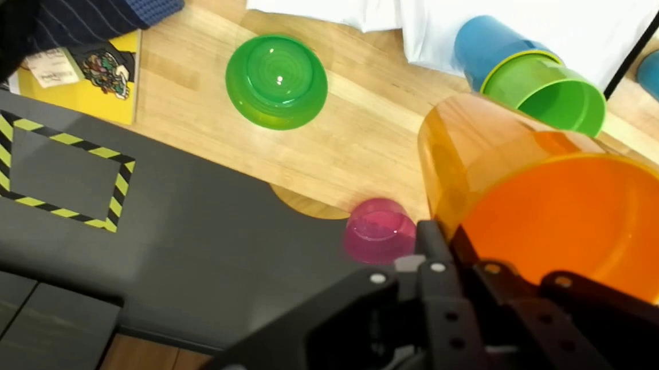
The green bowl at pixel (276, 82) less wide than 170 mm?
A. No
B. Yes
B
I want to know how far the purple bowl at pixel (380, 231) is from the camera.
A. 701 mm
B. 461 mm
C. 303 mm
A
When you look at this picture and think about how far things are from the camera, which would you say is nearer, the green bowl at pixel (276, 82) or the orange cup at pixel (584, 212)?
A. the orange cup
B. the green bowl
A
